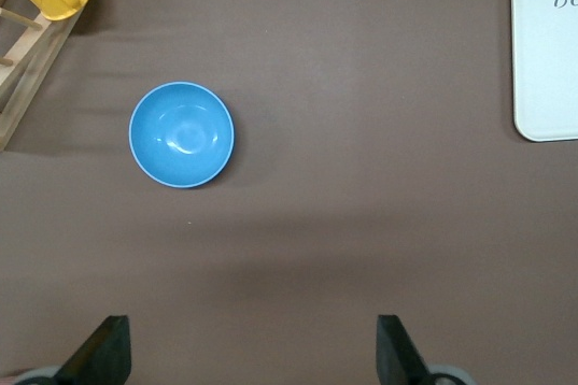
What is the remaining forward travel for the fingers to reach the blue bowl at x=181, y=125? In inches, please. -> 16.1 inches
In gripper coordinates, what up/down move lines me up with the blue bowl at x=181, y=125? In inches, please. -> 3.3 inches up
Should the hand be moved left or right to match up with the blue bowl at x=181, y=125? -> left
